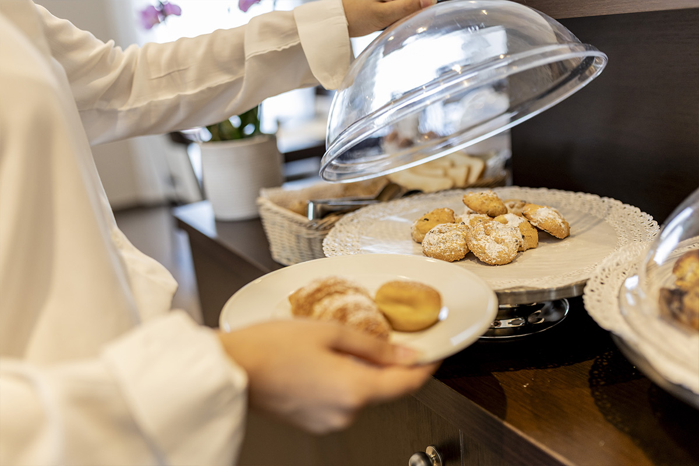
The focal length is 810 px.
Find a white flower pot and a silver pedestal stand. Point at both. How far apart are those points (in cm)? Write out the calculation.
White flower pot: at (240, 174), depth: about 131.2 cm
Silver pedestal stand: at (530, 309), depth: about 84.8 cm
Offset across the image: about 40.5 cm
Depth offset = 131.2 - 84.8 = 46.4 cm
Straight-line distance = sqrt(offset across the image^2 + depth offset^2) = sqrt(40.5^2 + 46.4^2) = 61.6 cm
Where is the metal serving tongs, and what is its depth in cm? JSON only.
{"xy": [349, 205], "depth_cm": 106.5}
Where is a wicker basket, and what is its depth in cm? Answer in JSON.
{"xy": [305, 232], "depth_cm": 103.8}
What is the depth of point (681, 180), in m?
0.919
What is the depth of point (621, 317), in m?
0.669
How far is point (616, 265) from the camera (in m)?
0.750
